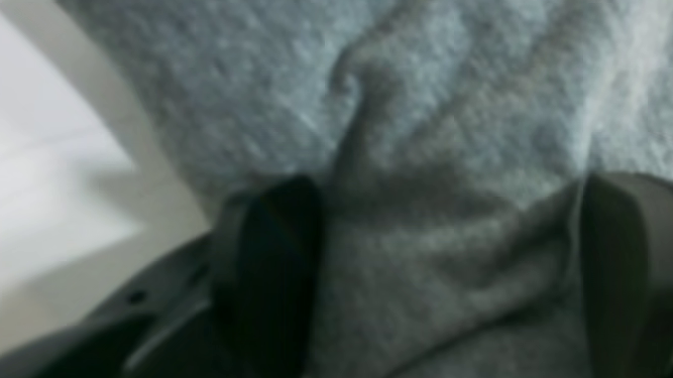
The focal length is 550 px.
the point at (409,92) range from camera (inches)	4.0
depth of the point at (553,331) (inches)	3.8
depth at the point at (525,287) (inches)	3.8
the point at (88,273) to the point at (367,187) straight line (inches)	2.2
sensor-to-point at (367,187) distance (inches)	4.0
